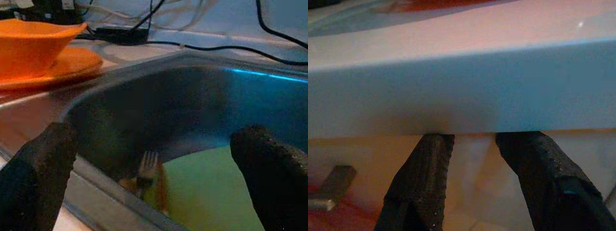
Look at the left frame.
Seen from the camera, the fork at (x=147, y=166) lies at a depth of 15 inches.
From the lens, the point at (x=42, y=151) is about 3 inches away.
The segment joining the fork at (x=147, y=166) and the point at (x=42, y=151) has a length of 12 inches.
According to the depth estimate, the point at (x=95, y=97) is 11 inches from the camera.
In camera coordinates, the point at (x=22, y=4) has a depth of 26 inches.
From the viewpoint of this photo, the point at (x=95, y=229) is 4 inches away.
